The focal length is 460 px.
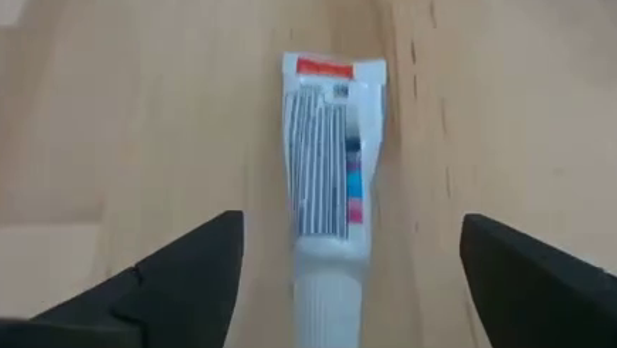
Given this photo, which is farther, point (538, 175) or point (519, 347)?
point (538, 175)

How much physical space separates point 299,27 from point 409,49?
0.139ft

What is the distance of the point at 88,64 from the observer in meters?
0.165

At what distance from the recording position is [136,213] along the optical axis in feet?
0.462

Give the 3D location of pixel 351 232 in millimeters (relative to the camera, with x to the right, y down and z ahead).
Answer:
(11, 15, 117)

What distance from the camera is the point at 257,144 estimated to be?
152 millimetres

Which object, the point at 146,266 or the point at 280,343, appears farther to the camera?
the point at 280,343

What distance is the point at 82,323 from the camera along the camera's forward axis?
60 mm

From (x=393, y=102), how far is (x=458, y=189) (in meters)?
0.038

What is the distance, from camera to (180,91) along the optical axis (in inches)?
6.33

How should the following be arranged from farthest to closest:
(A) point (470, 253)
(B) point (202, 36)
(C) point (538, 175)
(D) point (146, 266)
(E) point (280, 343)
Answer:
(B) point (202, 36) → (C) point (538, 175) → (E) point (280, 343) → (A) point (470, 253) → (D) point (146, 266)

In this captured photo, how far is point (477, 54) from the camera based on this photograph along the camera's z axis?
170 mm

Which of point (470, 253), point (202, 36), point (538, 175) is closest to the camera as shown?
point (470, 253)

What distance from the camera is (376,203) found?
0.144 m

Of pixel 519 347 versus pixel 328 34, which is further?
pixel 328 34

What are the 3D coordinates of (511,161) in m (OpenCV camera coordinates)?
(0.067, -0.004, 0.151)

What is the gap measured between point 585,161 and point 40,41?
0.198 m

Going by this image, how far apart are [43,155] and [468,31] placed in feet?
0.518

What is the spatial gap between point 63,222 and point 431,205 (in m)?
0.112

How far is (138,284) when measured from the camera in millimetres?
70

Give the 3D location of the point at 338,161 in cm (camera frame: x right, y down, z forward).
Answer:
(0.9, -0.4, 13.1)

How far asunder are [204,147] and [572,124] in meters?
0.127

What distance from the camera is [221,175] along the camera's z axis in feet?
0.483
